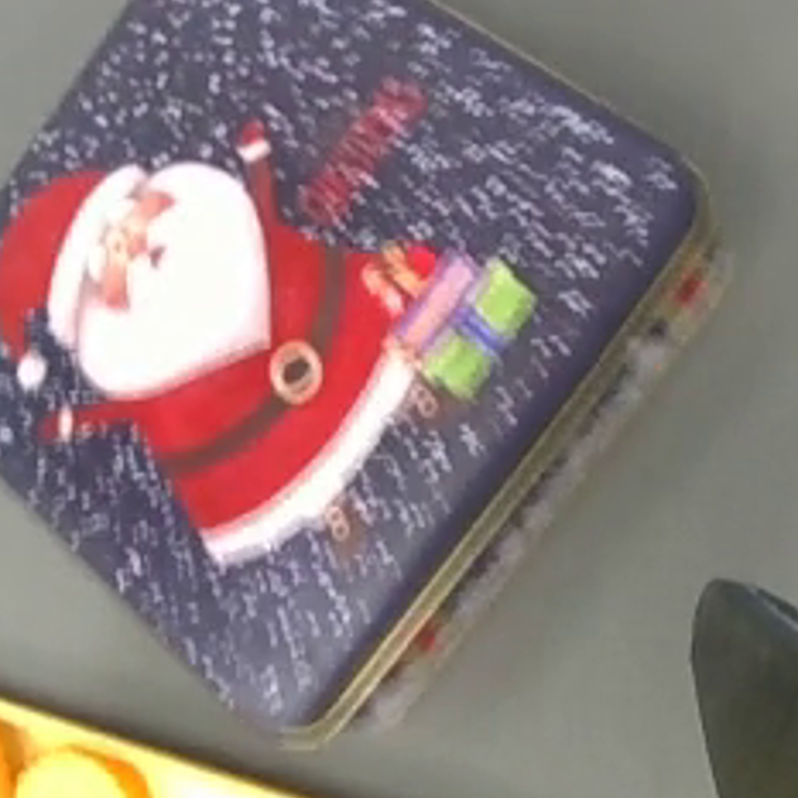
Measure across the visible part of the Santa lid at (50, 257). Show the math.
Physical span ≈ 5.3 cm
Edge pixels: (10, 352), (87, 172)
Span in pixels = √((87 - 10)² + (352 - 172)²) = 196 px
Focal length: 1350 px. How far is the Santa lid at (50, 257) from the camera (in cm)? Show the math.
Depth = focal length · physical span / span in pixels = 1350 · 5.3 / 196 = 36.5 cm
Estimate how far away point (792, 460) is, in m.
0.34
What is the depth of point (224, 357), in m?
0.34
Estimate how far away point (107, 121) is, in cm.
36.7
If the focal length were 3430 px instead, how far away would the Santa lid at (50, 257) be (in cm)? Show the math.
Depth = focal length · physical span / span in pixels = 3430 · 5.3 / 196 = 92.8 cm
